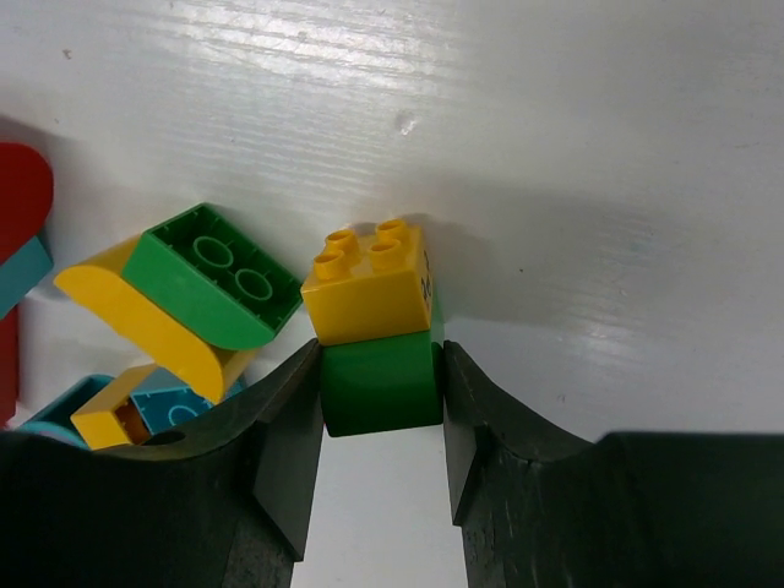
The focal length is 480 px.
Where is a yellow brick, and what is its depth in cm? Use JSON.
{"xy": [107, 422], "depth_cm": 16.9}
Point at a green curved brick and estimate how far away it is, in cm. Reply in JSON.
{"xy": [191, 263], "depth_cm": 14.5}
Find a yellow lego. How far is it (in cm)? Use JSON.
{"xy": [93, 282], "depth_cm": 14.4}
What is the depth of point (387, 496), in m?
0.205
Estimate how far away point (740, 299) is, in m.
0.147
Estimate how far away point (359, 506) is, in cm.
21.0
